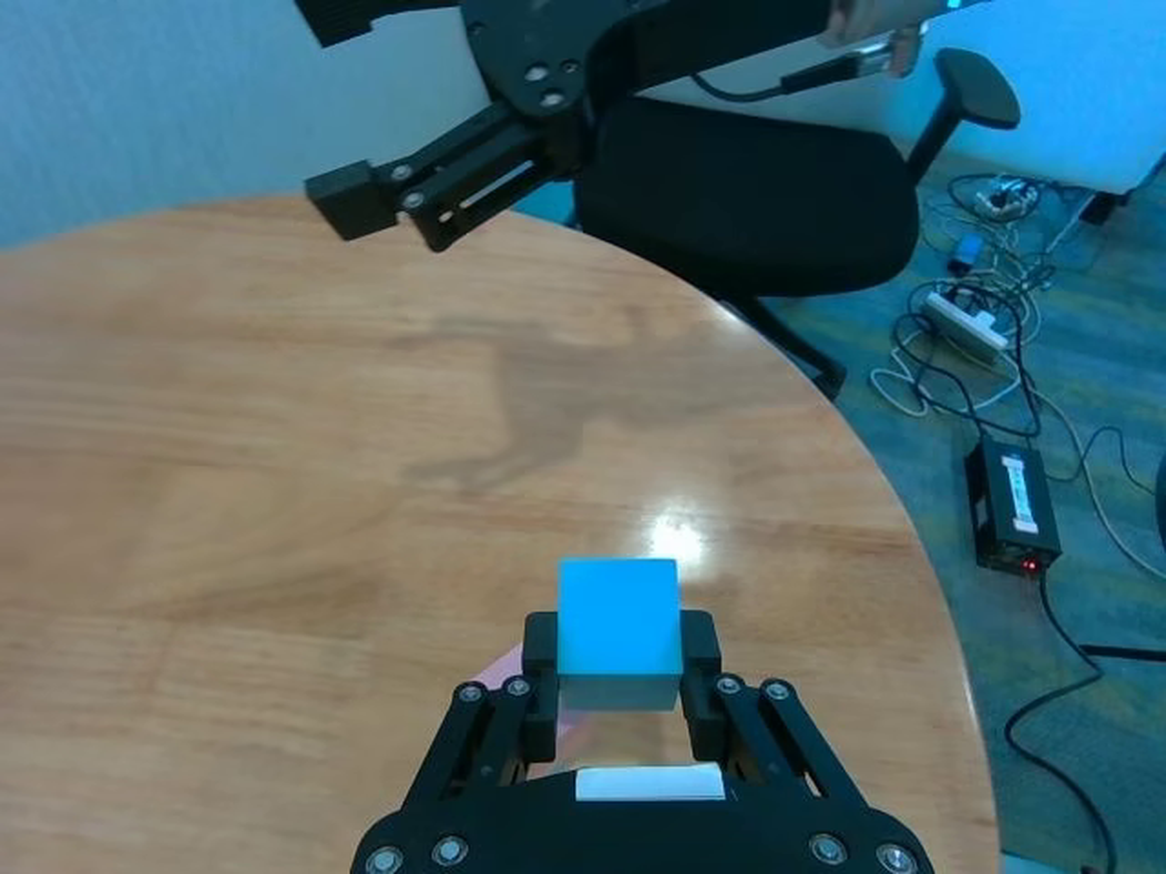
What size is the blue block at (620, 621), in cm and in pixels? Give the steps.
Real size: about 3.7 cm
Opposite edges: (620, 559), (620, 709)
Size in the image = 709 - 559 = 150 px
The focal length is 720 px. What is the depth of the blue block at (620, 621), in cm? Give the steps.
Depth = focal length * real size / size in the image = 720 * 3.7 / 150 = 17.8 cm
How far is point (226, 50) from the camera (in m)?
0.581
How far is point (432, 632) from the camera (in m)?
0.283
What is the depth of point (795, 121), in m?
1.238
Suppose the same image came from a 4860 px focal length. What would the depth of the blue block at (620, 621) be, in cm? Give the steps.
Depth = focal length * real size / size in the image = 4860 * 3.7 / 150 = 119.9 cm
